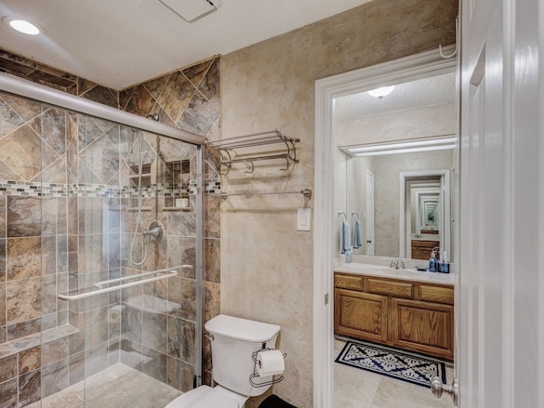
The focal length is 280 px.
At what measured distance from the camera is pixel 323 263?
5.02 feet

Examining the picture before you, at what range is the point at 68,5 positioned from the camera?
4.66 ft

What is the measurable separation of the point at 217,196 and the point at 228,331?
840mm

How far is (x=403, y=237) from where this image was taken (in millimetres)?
3155

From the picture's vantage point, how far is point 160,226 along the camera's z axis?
5.70 feet

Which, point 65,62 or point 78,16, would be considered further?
point 65,62

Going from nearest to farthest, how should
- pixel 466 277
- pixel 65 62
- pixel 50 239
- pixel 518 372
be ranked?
1. pixel 518 372
2. pixel 466 277
3. pixel 50 239
4. pixel 65 62

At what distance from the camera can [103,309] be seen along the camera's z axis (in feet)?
4.89

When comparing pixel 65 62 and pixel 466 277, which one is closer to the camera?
pixel 466 277

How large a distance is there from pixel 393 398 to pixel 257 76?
99.2 inches

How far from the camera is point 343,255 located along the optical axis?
3331 millimetres

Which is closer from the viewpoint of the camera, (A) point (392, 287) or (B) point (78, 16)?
(B) point (78, 16)

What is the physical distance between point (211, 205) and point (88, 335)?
985mm

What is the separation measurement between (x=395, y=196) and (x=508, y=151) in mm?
3149

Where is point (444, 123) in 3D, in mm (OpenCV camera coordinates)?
(1658, -776, 2720)

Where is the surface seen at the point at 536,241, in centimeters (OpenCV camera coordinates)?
(21, 3, 22)

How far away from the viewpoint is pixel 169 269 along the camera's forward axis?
180 cm

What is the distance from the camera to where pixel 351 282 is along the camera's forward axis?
2873mm

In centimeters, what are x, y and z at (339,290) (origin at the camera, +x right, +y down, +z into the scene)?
(70, 90, 294)

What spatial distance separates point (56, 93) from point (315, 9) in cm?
130

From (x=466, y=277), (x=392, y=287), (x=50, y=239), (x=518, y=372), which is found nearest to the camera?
(x=518, y=372)

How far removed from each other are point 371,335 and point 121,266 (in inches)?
93.7

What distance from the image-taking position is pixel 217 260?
6.22ft
